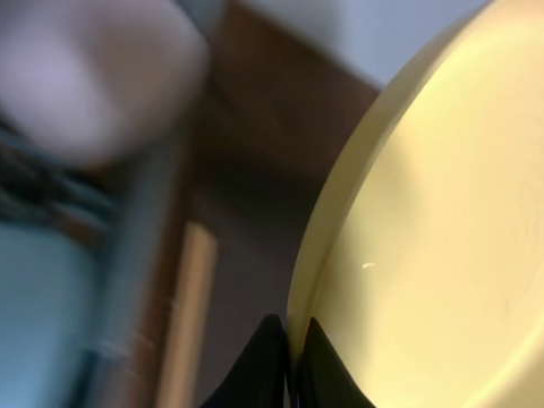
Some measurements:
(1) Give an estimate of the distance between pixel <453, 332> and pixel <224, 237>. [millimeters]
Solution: ~218mm
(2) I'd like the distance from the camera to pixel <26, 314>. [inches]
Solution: 9.3in.
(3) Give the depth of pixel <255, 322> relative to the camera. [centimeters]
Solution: Around 32.3cm.
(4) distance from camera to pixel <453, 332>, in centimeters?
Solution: I'd estimate 13.7cm.
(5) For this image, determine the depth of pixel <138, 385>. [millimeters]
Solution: Depth: 267mm.
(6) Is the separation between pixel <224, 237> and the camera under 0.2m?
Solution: no
